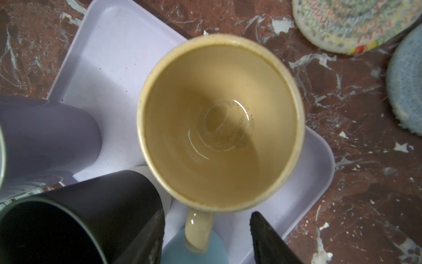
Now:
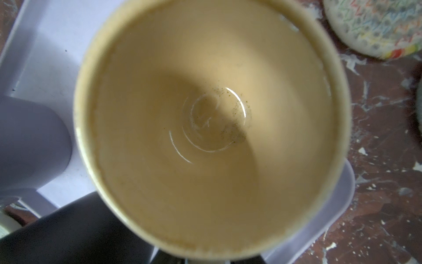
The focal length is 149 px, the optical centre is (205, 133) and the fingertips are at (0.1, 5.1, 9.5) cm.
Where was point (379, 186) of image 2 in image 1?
[363, 167]
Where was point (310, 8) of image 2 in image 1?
[283, 21]
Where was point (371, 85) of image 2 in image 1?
[343, 77]
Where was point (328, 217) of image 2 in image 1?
[314, 194]
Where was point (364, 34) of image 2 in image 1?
[329, 36]
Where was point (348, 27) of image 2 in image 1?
[315, 32]
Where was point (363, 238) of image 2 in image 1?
[354, 218]
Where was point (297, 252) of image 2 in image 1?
[289, 226]
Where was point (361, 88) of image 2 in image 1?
[335, 80]
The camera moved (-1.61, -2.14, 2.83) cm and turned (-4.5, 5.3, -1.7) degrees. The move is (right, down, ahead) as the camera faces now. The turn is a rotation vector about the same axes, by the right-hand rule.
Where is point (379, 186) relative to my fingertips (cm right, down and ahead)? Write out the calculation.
In image 1: (363, 167)
Lens distortion: small
Corrected for the turn = (363, 167) rotated by (4.5, -5.3, 1.7) degrees = (334, 157)
Disparity in x = 334 - 379 = -45 px
Pixels from centre = 334 - 205 = 129 px
Depth = (focal length × move right - pixels from centre × move ahead) / disparity = (149 × (-1.61) - 129 × 2.83) / (-45) = (-239.89 - 365.07) / (-45) = -604.96 / (-45) = 13.4 cm
Right of the camera ≈ 15.7 cm
Down from the camera ≈ 4.5 cm
From the fingertips = (right, down, depth) - fingertips = (15.7, 4.5, 13.4) - (0.1, 5.1, 9.5) = (15.6, -0.6, 3.9) cm
Would closing now pinch that exact spot? no
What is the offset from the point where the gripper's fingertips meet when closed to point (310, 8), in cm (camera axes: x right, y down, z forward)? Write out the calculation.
In image 1: (283, 21)
Lens distortion: small
Corrected for the turn = (283, 21) rotated by (4.5, -5.3, 1.7) degrees = (274, 10)
Disparity in x = 274 - 310 = -36 px
Pixels from centre = 274 - 205 = 69 px
Depth = (focal length × move right - pixels from centre × move ahead) / disparity = (149 × (-1.61) - 69 × 2.83) / (-36) = (-239.89 - 195.27) / (-36) = -435.16 / (-36) = 12.1 cm
Right of the camera ≈ 8.6 cm
Down from the camera ≈ -9.5 cm
From the fingertips = (right, down, depth) - fingertips = (8.6, -9.5, 12.1) - (0.1, 5.1, 9.5) = (8.5, -14.6, 2.6) cm
Would closing now pinch that exact spot? no
